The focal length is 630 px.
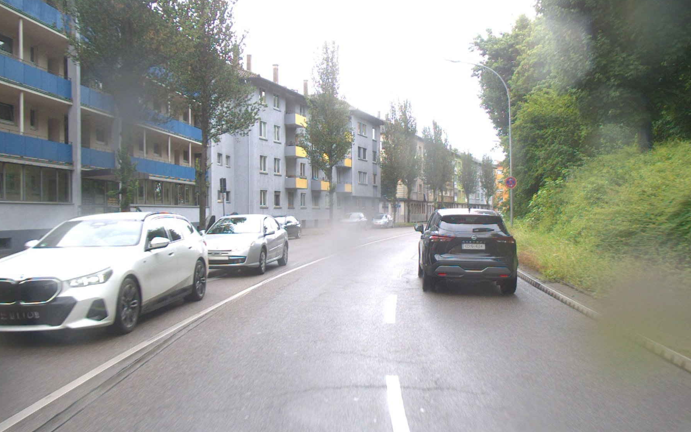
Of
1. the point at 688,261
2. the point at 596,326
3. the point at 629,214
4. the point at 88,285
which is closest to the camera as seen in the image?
the point at 88,285

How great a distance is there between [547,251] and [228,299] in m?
8.59

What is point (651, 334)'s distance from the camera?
25.7 ft

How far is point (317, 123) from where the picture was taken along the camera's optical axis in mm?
51170

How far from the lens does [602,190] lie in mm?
16989

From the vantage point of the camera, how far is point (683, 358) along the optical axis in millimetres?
6679

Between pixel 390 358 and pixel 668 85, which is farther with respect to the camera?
pixel 668 85

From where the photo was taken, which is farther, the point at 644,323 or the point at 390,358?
the point at 644,323

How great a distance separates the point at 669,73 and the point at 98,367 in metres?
21.7

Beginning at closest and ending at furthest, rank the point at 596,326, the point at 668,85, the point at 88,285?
the point at 88,285 < the point at 596,326 < the point at 668,85

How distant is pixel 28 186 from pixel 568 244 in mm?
21779

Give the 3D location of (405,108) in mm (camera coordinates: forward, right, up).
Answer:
(79140, 7672, 13036)

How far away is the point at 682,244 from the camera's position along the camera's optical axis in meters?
10.6

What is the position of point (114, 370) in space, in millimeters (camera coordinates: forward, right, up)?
(6263, -2307, -1465)

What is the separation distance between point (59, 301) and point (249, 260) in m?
7.70

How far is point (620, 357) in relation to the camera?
7.11m

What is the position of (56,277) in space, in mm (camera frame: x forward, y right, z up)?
(7311, -3362, -684)

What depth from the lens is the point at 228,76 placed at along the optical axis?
2748cm

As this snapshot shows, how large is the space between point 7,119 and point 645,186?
2335cm

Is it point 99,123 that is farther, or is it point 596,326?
point 99,123

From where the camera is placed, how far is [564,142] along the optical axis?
3536 cm

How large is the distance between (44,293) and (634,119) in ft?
68.9

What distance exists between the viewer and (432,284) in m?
11.7
